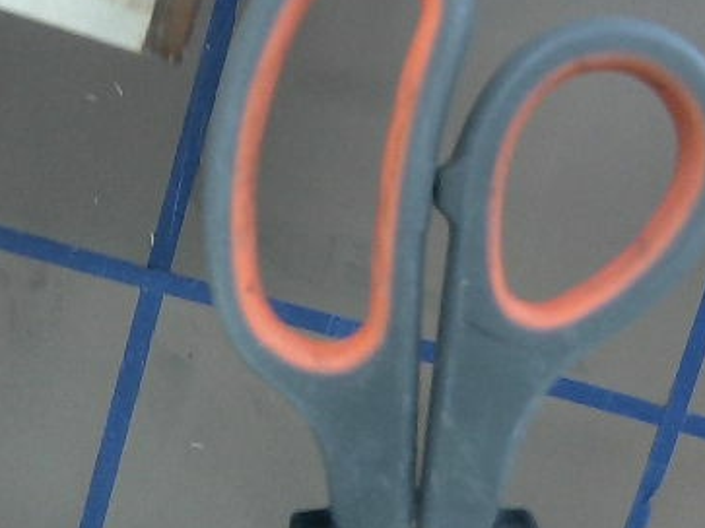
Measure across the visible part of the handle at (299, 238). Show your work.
Actual span ≈ 3.4 cm
Endpoints: (208, 228), (423, 253)
Apparent span = √((423 − 208)² + (253 − 228)²) = 216 px
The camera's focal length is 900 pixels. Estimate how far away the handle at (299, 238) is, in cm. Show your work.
Depth = focal length × actual span ÷ apparent span = 900 × 3.4 ÷ 216 = 14.2 cm
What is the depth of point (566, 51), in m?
0.14
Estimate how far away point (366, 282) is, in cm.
39.0
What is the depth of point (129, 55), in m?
0.37
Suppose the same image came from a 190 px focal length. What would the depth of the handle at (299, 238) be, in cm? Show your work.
Depth = focal length × actual span ÷ apparent span = 190 × 3.4 ÷ 216 = 3.0 cm
